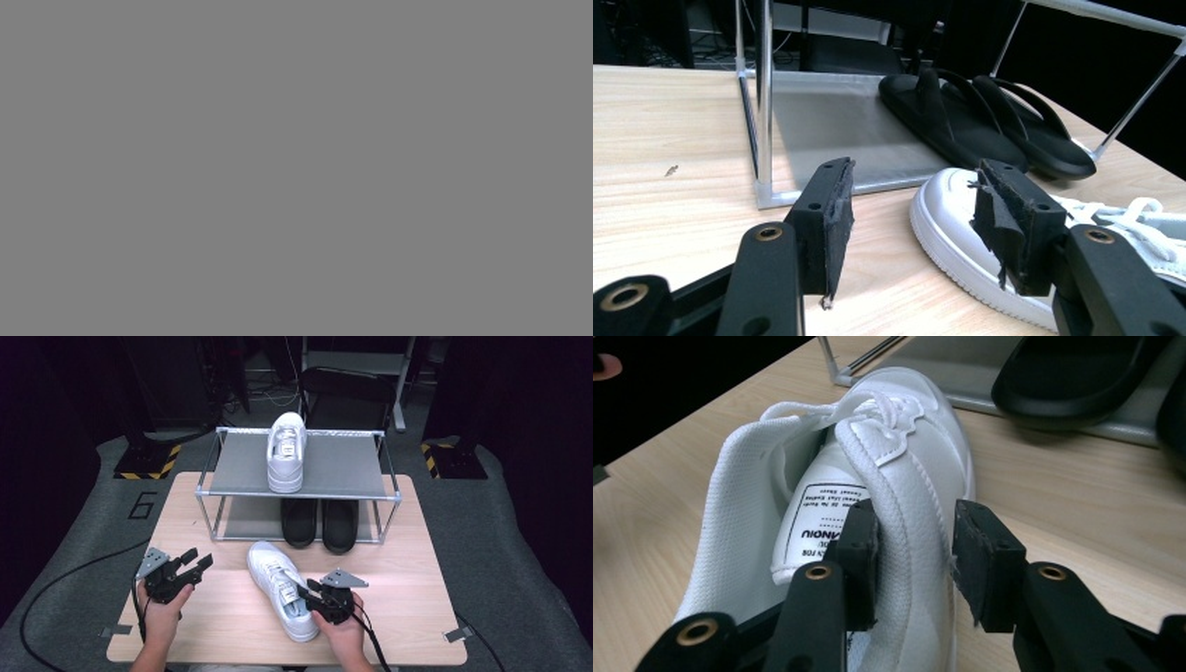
### Would the point at (1119, 178) be more than 30 centimeters from the camera in this shot? Return a boolean.
true

### Looking at this photo, is the point at (1083, 199) farther from the camera than the white sneaker near (957, 216)? Return a boolean.
true

### From the camera's point of view, is the point at (824, 154) more than 20 centimeters away? Return a boolean.
true

### Please give distance of the white sneaker near (957, 216) from the point at (1119, 178). Use a full sentence.
A straight line from the white sneaker near (957, 216) to the point at (1119, 178) would be 36.4 centimeters long.

### How far is it from the point at (1010, 109) over to the point at (687, 139)? Use a full sentence.
Between the point at (1010, 109) and the point at (687, 139), the distance is 37.5 centimeters.

### Which one is closer up, the point at (667, 186) or the point at (687, 139)? Use a full sentence.
Of the point at (667, 186) and the point at (687, 139), the camera is closer to the point at (667, 186).

### Could you estimate how far the point at (1010, 109) is from the camera? Use a full sentence.
Looking through the camera, the point at (1010, 109) is about 39.7 centimeters away.

### What's the camera depth reading for the point at (662, 254)? Use a full sentence.
The camera sees the point at (662, 254) at a depth of 20.2 centimeters.

